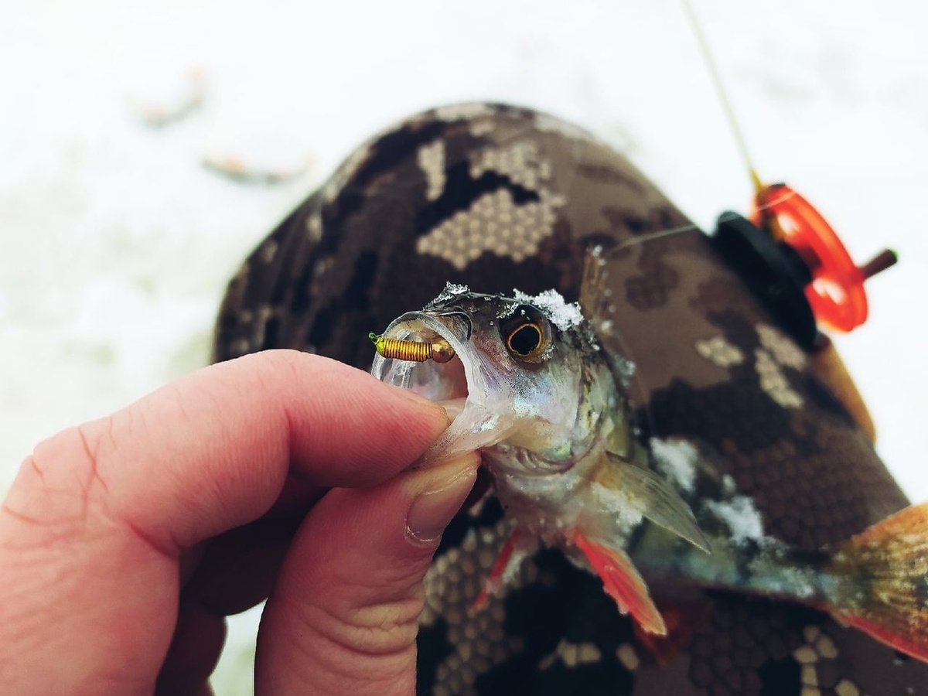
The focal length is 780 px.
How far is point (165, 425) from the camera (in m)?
0.108
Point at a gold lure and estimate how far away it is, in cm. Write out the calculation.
Position in the image: (413, 349)
Edge pixels: (367, 337), (454, 353)
Apparent span = √((454 - 367)² + (353 - 337)²) = 88 px
Real span ≈ 1.3 cm
Depth = focal length · real span / apparent span = 780 · 1.3 / 88 = 11.5 cm
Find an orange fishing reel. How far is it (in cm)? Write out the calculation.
Position in the image: (796, 264)
Edge pixels: (722, 213), (861, 323)
Apparent span = √((861 - 722)² + (323 - 213)²) = 177 px
Real span ≈ 4.6 cm
Depth = focal length · real span / apparent span = 780 · 4.6 / 177 = 20.3 cm
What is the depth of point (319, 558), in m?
0.122
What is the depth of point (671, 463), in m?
0.175
